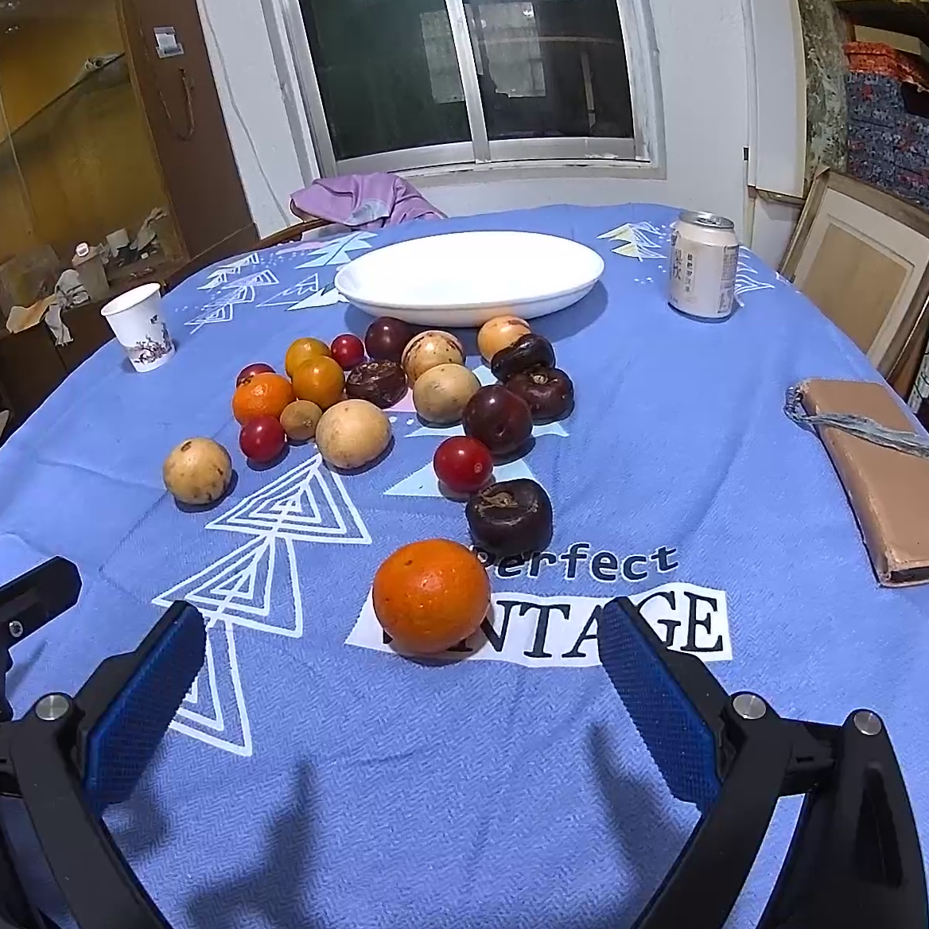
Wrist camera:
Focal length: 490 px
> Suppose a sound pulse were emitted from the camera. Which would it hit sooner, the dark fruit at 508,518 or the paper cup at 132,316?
The dark fruit.
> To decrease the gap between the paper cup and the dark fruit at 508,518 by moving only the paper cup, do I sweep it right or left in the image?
Right.
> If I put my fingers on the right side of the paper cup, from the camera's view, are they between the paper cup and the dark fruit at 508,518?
Yes.
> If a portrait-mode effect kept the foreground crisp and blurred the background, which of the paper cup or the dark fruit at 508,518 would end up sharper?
The dark fruit.
